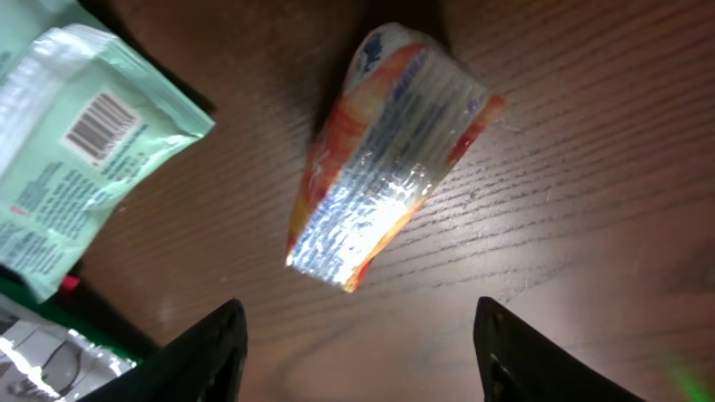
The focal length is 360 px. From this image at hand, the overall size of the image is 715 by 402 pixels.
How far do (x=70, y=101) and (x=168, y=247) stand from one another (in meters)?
0.081

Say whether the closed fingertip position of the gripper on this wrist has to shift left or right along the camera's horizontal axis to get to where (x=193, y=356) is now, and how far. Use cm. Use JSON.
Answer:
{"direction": "left", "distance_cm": 2.9}

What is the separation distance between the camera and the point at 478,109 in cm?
8.1

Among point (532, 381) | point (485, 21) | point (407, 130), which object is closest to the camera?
point (532, 381)

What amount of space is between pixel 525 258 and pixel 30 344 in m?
0.239

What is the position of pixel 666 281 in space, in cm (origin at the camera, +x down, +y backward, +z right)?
(3.8, -16.5, 14.3)

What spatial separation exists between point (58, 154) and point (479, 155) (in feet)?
0.520

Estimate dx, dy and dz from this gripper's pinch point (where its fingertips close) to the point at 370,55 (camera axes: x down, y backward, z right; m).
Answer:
(-0.074, -0.003, 0.005)

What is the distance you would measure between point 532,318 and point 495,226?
64 mm

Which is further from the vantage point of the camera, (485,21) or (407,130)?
(485,21)

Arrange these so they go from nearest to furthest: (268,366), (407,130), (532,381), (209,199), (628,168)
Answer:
(532,381) < (407,130) < (628,168) < (209,199) < (268,366)

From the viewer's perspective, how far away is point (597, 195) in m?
0.145

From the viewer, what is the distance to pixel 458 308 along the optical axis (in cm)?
18.5

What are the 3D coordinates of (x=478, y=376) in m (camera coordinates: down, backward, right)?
(0.105, -0.213, 0.074)

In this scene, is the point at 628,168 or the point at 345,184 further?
the point at 628,168

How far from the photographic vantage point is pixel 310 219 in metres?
0.100

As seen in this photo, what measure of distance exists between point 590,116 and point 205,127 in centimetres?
14.1

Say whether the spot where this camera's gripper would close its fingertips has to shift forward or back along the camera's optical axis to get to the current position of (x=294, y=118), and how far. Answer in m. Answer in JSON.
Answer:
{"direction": "forward", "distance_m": 0.045}

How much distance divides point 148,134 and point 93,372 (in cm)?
15.0

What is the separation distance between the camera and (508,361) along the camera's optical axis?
7.2 centimetres

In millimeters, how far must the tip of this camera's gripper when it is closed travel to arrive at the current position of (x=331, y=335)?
118

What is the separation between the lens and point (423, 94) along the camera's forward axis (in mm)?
80

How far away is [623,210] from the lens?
147 mm

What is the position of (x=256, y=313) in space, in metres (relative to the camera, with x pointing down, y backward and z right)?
(0.063, -0.200, -0.054)

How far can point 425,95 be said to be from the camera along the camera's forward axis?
8.0 centimetres

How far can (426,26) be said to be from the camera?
0.118m

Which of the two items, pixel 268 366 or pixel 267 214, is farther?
pixel 268 366
